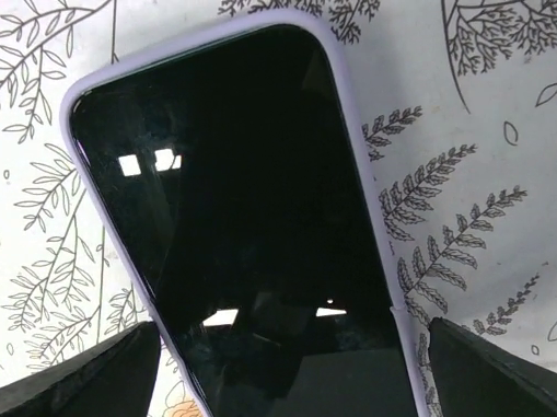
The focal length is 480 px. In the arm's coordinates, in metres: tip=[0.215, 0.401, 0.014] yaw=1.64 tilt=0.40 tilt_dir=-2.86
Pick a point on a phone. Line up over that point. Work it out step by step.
Phone: pixel (211, 128)
Where the gripper would land: (293, 326)
Error right in the image ≈ -0.019 m
Error up in the image ≈ 0.062 m
Image right, in the arm's axes = (cos(yaw), sin(yaw)) = (cos(1.64), sin(1.64)) = (-0.069, 0.998)
Image up, in the arm's axes = (-sin(yaw), cos(yaw)) = (-0.998, -0.069)
Move = error right * image right + error up * image up = -0.019 * (-0.069, 0.998) + 0.062 * (-0.998, -0.069) = (-0.061, -0.023) m
New position = tip + move = (0.215, 0.401) + (-0.061, -0.023) = (0.154, 0.378) m
Length of the move = sqrt((-0.061)^2 + (-0.023)^2) = 0.065 m
Lined up already (within 0.02 m)? 0.065 >= 0.02, so no
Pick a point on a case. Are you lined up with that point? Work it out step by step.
Case: pixel (144, 60)
Where the gripper would land: (293, 326)
Error right in the image ≈ -0.034 m
Error up in the image ≈ 0.078 m
Image right, in the arm's axes = (cos(yaw), sin(yaw)) = (cos(1.64), sin(1.64)) = (-0.069, 0.998)
Image up, in the arm's axes = (-sin(yaw), cos(yaw)) = (-0.998, -0.069)
Move = error right * image right + error up * image up = -0.034 * (-0.069, 0.998) + 0.078 * (-0.998, -0.069) = (-0.075, -0.039) m
New position = tip + move = (0.215, 0.401) + (-0.075, -0.039) = (0.140, 0.362) m
Length of the move = sqrt((-0.075)^2 + (-0.039)^2) = 0.085 m
Lined up (within 0.02 m)? 0.085 >= 0.02, so no
